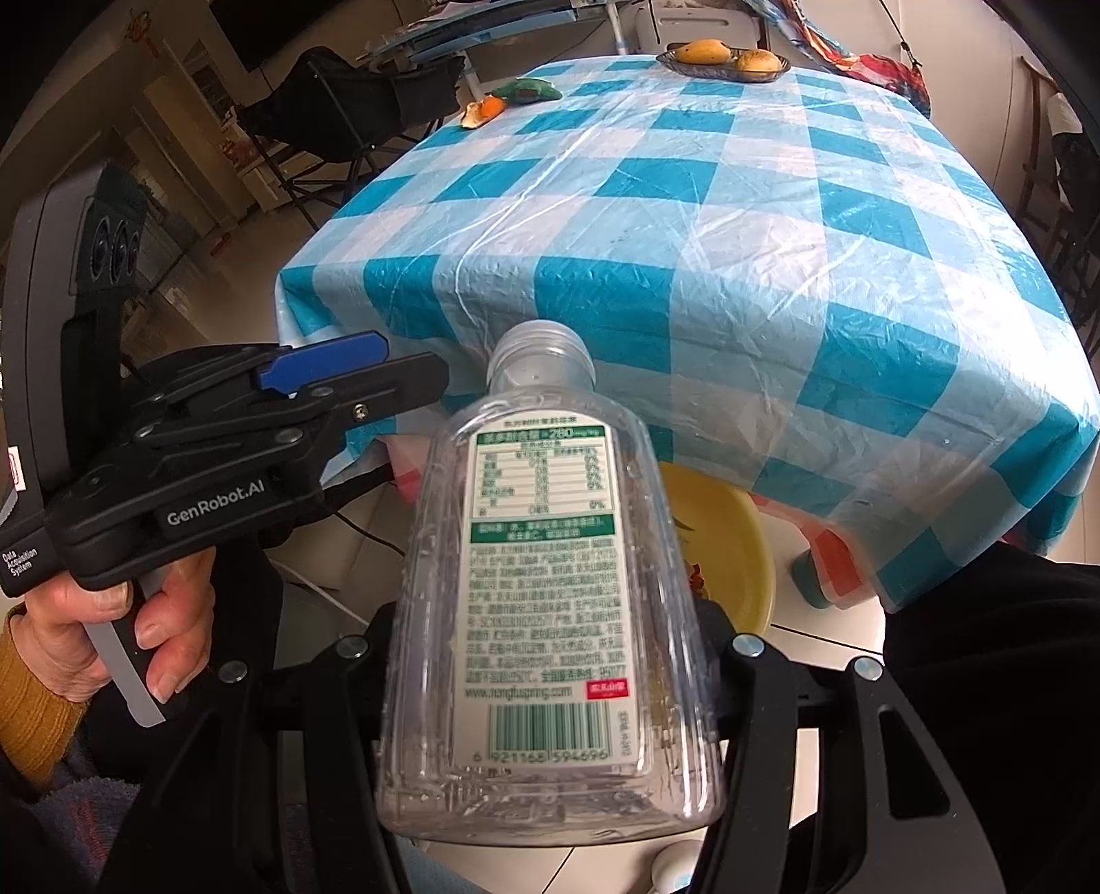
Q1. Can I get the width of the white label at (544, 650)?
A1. Around 0.029 meters.

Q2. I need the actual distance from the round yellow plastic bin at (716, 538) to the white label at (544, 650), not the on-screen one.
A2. Around 0.334 meters.

